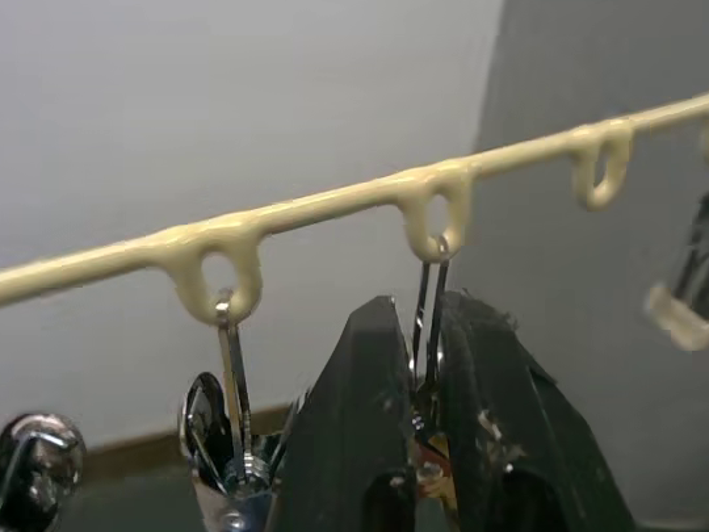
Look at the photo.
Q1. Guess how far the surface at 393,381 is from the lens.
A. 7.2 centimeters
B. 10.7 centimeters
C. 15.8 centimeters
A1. A.

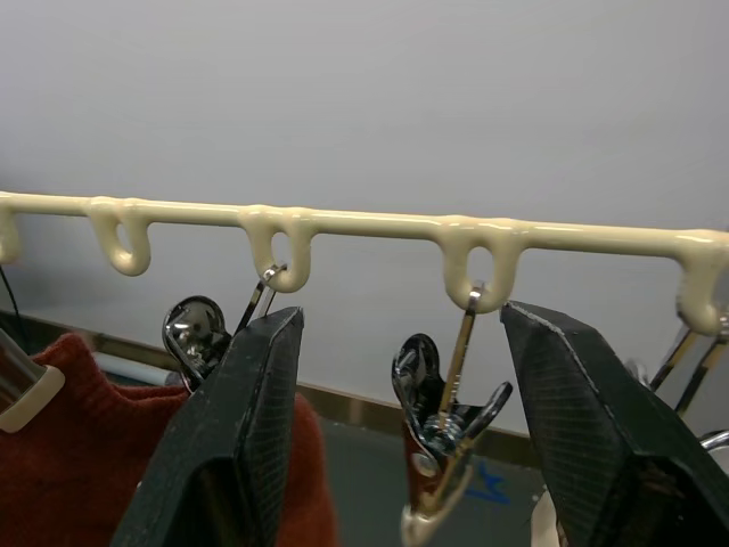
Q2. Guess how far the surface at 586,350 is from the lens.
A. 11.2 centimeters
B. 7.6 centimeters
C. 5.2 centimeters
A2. B.

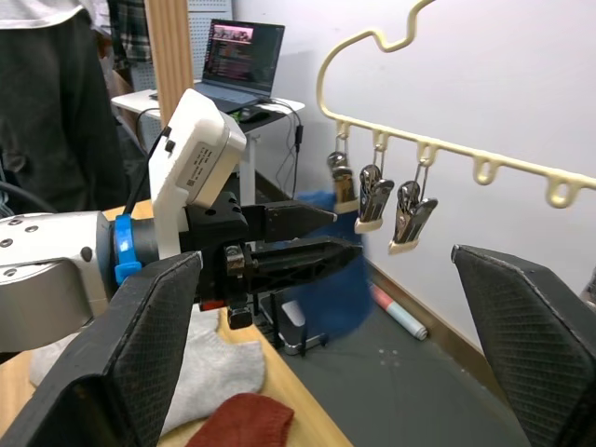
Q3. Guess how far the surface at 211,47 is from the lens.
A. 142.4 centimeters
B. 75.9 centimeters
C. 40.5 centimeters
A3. A.

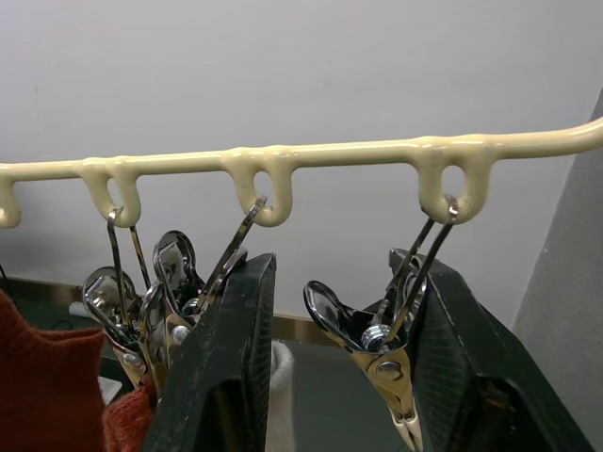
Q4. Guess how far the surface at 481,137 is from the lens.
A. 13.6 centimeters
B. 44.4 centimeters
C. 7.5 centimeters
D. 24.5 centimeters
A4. C.

